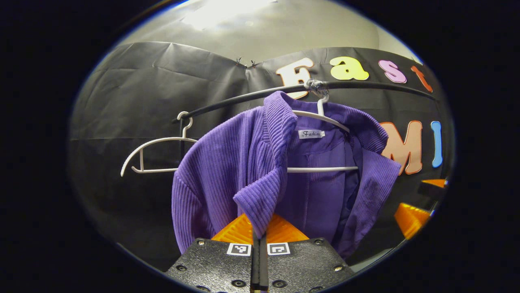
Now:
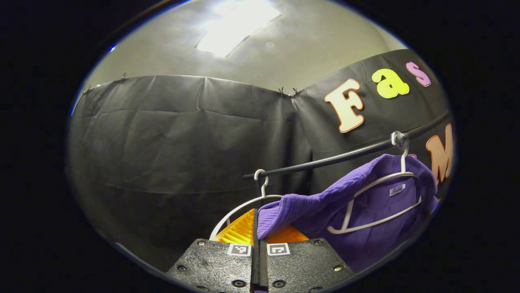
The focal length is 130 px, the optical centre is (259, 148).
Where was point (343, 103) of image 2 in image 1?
[292, 77]
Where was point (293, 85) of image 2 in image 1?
[253, 58]
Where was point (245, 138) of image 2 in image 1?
[185, 93]
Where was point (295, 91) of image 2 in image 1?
[253, 63]
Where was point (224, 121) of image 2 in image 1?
[171, 77]
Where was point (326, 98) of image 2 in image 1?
[277, 71]
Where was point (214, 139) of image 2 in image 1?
[157, 91]
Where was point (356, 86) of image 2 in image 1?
[310, 64]
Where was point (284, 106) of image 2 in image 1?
[236, 73]
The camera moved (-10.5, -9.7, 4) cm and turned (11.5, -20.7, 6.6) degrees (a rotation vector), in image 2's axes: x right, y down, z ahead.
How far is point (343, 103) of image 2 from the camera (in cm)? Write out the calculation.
Match in image 1: (292, 77)
Lens distortion: too large to triangulate
Depth by eye ≈ 61.2 cm
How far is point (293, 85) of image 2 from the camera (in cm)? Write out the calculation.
Match in image 1: (253, 58)
Lens distortion: too large to triangulate
Depth by eye ≈ 104.5 cm
